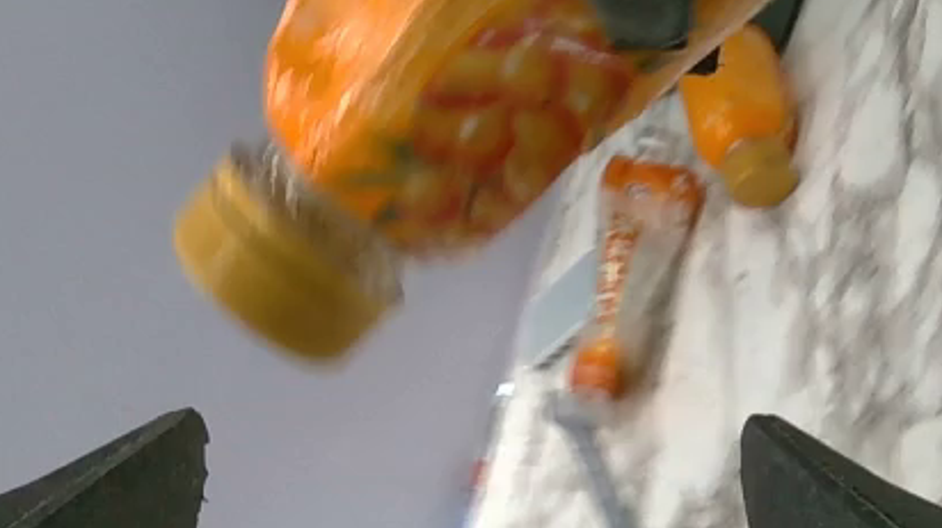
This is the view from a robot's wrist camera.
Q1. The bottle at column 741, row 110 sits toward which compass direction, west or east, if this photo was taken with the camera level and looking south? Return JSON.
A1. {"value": "west"}

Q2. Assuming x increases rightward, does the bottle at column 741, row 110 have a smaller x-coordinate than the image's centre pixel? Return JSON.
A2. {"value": "no"}

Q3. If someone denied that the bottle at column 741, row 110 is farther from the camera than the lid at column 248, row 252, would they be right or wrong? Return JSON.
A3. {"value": "wrong"}

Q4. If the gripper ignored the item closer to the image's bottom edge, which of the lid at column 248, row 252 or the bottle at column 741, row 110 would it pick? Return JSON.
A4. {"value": "the bottle"}

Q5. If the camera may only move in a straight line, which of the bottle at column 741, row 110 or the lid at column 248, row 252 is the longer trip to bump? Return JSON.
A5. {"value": "the bottle"}

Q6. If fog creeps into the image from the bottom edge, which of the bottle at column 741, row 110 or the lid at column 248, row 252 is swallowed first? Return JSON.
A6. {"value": "the lid"}

